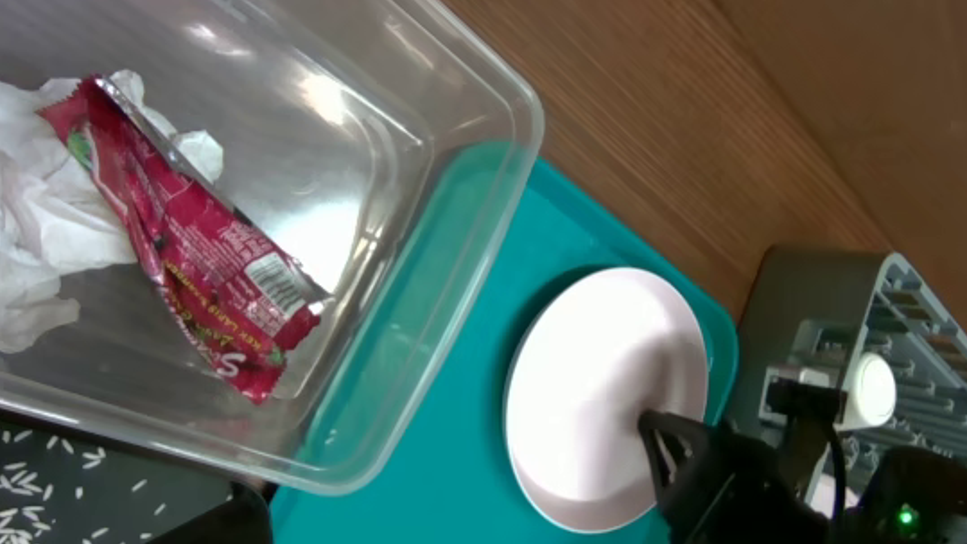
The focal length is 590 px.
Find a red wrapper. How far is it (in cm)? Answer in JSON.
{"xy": [232, 282], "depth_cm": 26.1}
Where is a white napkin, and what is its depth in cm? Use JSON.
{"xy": [49, 228], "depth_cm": 21.4}
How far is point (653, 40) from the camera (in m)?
0.42
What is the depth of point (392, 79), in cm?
29.1
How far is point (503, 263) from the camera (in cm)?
36.6
